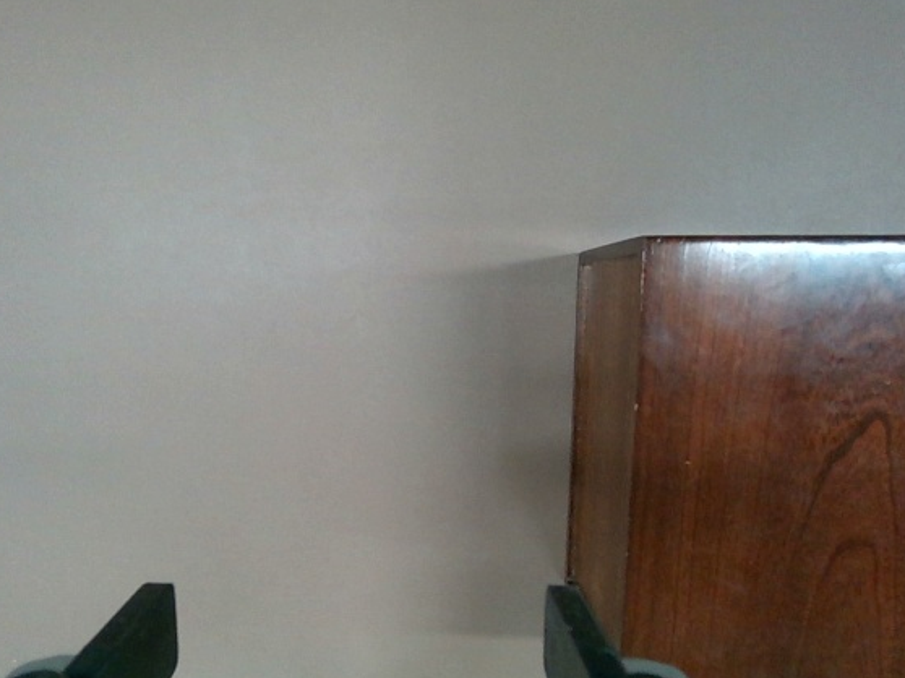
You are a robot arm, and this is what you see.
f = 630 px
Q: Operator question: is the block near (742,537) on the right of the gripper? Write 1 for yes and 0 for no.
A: 1
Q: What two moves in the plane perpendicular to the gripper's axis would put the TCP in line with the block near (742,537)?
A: 24.5 cm right, then 6.8 cm down
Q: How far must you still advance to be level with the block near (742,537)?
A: 26.0 cm
